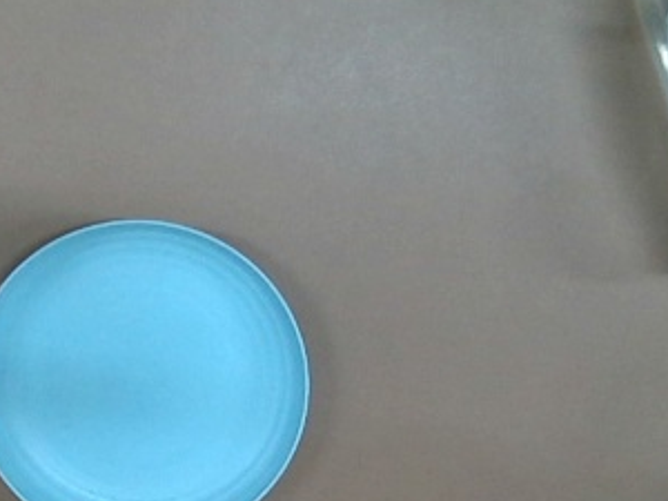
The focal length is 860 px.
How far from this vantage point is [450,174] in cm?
52.5

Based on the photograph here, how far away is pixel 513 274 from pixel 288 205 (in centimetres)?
14.1

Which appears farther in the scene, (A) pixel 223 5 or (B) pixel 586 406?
(B) pixel 586 406

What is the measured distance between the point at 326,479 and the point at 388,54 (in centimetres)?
25.6

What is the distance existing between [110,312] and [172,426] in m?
0.080

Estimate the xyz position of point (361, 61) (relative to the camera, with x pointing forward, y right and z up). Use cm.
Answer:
(51.0, 1.4, 10.6)

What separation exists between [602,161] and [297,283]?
0.190 metres

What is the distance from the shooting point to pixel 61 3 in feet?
1.573

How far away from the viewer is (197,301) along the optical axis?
0.506 m

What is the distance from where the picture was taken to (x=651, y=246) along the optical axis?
54.9 cm

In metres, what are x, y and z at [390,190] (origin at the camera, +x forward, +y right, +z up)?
(0.521, 0.031, 0.034)

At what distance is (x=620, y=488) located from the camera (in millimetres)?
566

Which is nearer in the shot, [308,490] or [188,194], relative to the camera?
[188,194]

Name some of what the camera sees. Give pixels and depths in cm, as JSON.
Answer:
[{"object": "blue plate", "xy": [136, 379], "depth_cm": 50.5}]

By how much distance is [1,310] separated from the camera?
484mm

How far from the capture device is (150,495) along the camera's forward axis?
1.681 feet

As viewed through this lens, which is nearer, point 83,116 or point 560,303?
point 83,116

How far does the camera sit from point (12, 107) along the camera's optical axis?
1.579 feet
